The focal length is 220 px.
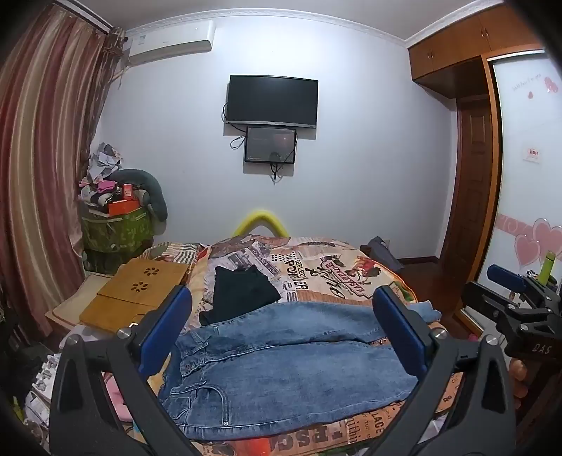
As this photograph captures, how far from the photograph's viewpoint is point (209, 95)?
1.497m

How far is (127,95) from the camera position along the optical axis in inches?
53.61

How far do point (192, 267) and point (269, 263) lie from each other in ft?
1.245

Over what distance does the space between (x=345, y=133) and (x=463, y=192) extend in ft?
4.946

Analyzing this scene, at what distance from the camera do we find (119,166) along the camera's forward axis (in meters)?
1.473

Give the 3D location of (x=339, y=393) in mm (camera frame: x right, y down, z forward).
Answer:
(94, 273, 264)

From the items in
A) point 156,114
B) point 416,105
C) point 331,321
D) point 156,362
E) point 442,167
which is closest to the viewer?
point 156,362

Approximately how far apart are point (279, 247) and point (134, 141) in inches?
64.75

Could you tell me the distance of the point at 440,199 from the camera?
201.1 centimetres

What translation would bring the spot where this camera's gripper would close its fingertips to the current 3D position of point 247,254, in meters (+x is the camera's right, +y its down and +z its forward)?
(-0.161, 0.096, 0.870)

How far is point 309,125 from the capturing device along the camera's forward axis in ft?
5.256

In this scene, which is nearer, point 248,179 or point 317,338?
point 317,338

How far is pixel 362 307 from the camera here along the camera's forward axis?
56.6 cm

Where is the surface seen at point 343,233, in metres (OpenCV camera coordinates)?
(0.588, 0.065, 1.988)

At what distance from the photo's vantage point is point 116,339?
6.0 cm

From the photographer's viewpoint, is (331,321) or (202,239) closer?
(331,321)

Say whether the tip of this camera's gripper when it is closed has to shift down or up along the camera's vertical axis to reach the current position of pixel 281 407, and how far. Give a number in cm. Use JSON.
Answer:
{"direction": "down", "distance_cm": 24.6}

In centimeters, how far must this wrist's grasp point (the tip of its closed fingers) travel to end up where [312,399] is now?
28.0

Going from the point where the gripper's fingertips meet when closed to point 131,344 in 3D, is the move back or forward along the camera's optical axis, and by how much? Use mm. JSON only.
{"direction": "back", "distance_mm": 70}

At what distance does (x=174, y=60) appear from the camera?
4.393 ft

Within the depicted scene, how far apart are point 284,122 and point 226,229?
1.022 metres

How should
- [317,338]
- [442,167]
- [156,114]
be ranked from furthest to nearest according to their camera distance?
[442,167] → [156,114] → [317,338]

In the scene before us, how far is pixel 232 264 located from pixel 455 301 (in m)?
1.926

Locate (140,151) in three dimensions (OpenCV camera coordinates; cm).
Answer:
(-126.1, -66.9, 154.3)

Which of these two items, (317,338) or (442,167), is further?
(442,167)

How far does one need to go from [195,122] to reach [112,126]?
91.8 centimetres

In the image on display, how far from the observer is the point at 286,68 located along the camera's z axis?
1490 mm
